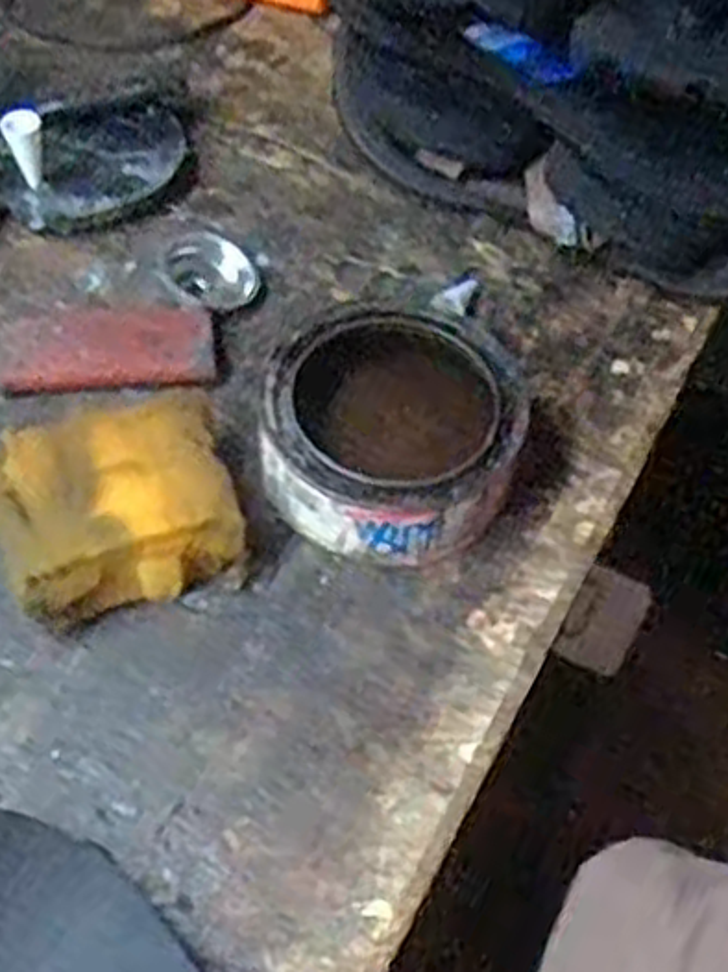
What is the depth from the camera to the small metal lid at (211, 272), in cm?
54.9
